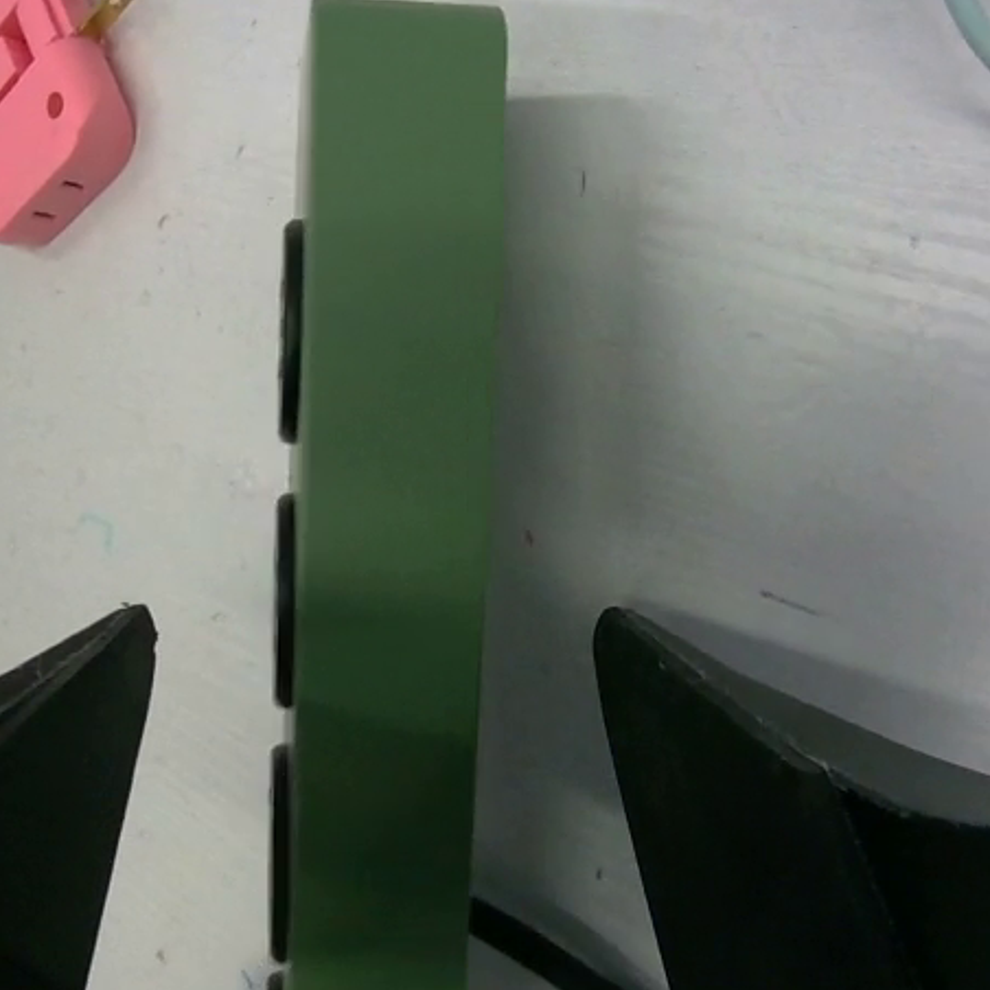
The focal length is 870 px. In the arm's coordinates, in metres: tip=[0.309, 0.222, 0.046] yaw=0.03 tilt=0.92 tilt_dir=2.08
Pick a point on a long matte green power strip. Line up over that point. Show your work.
Long matte green power strip: at (395, 255)
Spot straight below the gripper: (373, 629)
Error right in the picture ≈ 0.014 m
Error up in the picture ≈ 0.059 m
Picture right, in the arm's axes = (cos(yaw), sin(yaw)) = (cos(0.03), sin(0.03)) = (1.000, 0.030)
Picture up, in the arm's axes = (-sin(yaw), cos(yaw)) = (-0.030, 1.000)
Move = error right × picture right + error up × picture up = 0.014 × (1.000, 0.030) + 0.059 × (-0.030, 1.000) = (0.012, 0.059) m
Target = tip + move = (0.309, 0.222) + (0.012, 0.059) = (0.321, 0.281) m
Length of the move = √(0.012² + 0.059²) = 0.060 m
Lined up before the move (within 0.02 m)? 0.060 ≥ 0.02, so no
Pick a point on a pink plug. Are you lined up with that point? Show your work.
Pink plug: at (16, 97)
Spot straight below the gripper: (373, 629)
Error right in the picture ≈ -0.105 m
Error up in the picture ≈ 0.113 m
Picture right, in the arm's axes = (cos(yaw), sin(yaw)) = (cos(0.03), sin(0.03)) = (1.000, 0.030)
Picture up, in the arm's axes = (-sin(yaw), cos(yaw)) = (-0.030, 1.000)
Move = error right × picture right + error up × picture up = -0.105 × (1.000, 0.030) + 0.113 × (-0.030, 1.000) = (-0.108, 0.110) m
Target = tip + move = (0.309, 0.222) + (-0.108, 0.110) = (0.201, 0.332) m
Length of the move = √((-0.108)² + 0.110²) = 0.154 m
Lined up (within 0.02 m)? 0.154 ≥ 0.02, so no
